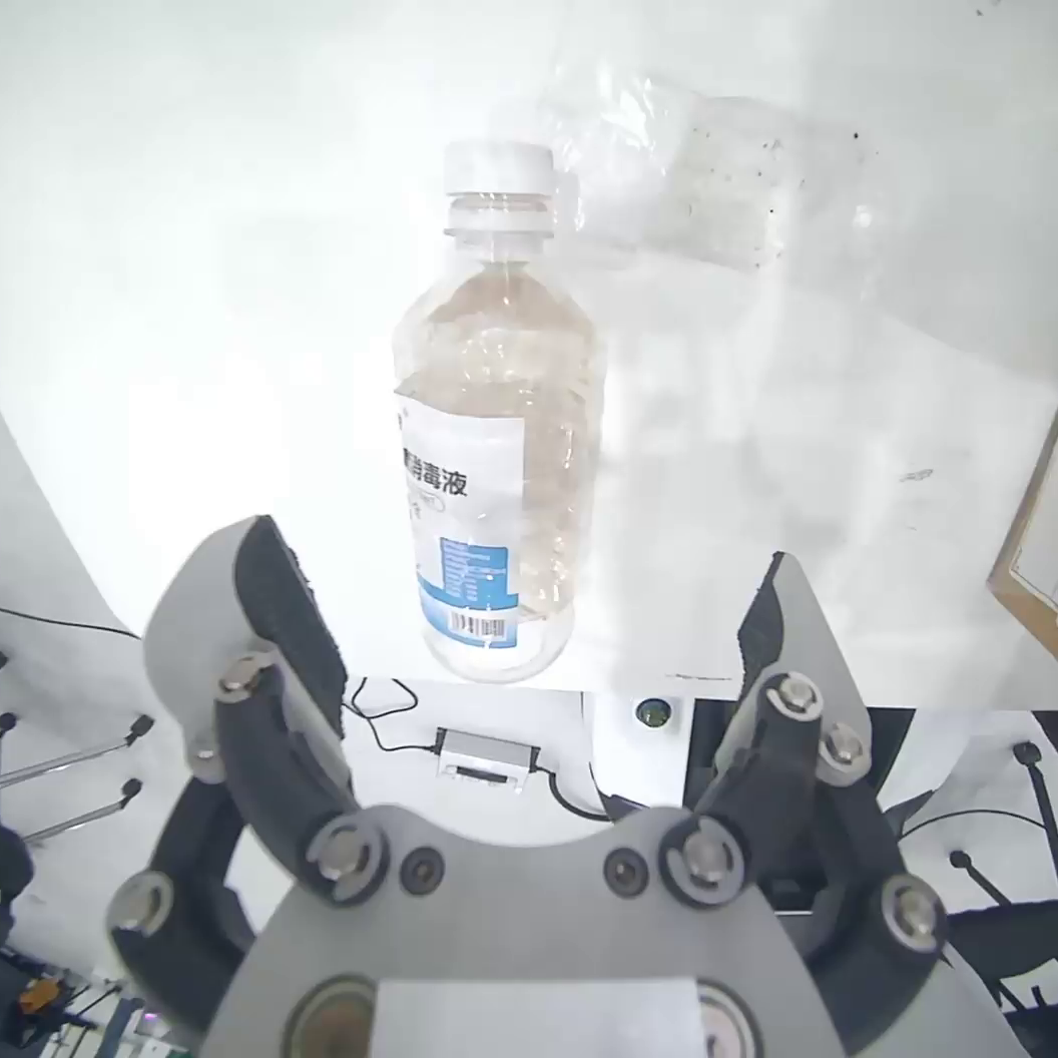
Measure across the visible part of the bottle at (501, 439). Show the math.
Real size ≈ 17.7 cm
Edge pixels: (486, 142), (514, 679)
Apparent size = √((514 − 486)² + (679 − 142)²) = 538 px
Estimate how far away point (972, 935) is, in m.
0.907
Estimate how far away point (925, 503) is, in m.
0.205
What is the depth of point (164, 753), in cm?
145.2
